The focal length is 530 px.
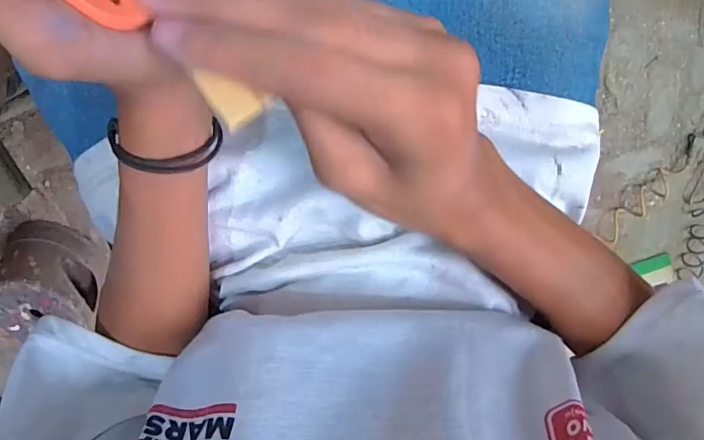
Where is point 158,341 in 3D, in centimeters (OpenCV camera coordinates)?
(-10.2, 6.7, 26.5)

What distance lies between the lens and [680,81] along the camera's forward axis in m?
0.96

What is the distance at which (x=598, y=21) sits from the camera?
29.9 centimetres

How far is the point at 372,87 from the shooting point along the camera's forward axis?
0.14 metres

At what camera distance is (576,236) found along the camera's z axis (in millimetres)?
263

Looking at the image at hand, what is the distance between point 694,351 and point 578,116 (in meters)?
0.16

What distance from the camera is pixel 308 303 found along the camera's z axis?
294mm

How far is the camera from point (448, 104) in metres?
0.15

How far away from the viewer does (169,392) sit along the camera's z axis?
0.23 m

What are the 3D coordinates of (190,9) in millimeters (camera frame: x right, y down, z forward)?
(-43, -57, 129)

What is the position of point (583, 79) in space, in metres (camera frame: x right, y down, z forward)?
(0.150, -0.086, 0.304)

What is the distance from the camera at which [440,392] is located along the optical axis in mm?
224

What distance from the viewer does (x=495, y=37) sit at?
278mm
